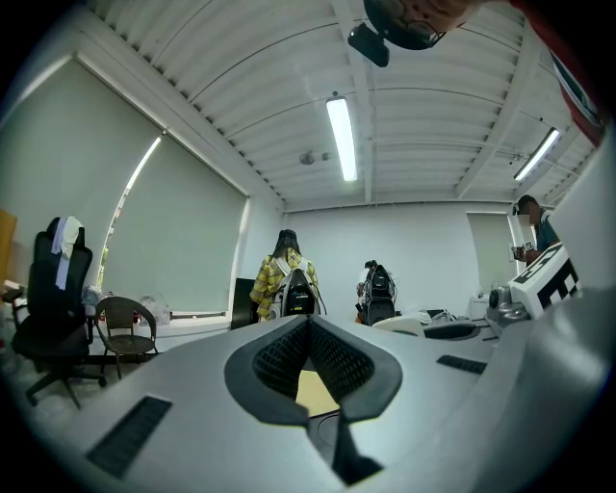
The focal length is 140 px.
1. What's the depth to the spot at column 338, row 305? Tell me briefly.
About 294 centimetres from the camera.
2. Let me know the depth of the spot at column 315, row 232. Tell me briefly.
351 centimetres from the camera.
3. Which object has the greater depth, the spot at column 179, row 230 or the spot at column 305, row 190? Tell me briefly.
the spot at column 305, row 190
